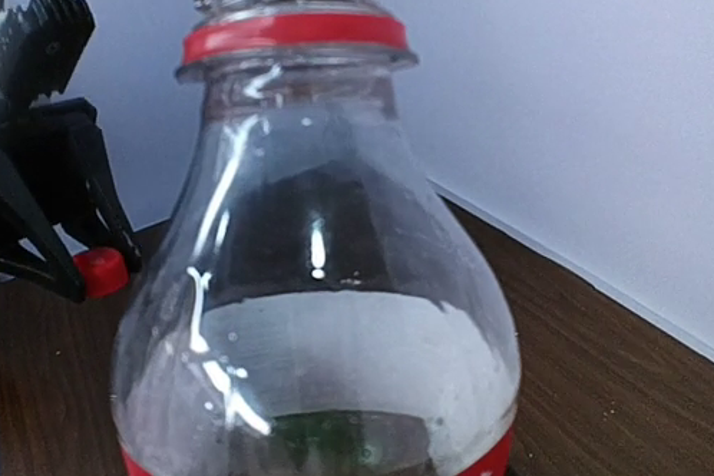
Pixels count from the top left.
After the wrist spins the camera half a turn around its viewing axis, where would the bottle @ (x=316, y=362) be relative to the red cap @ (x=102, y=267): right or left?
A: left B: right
A
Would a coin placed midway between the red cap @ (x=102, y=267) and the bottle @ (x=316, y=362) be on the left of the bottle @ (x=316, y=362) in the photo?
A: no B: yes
B
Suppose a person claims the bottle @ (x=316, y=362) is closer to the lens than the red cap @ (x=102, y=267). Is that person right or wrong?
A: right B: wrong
A
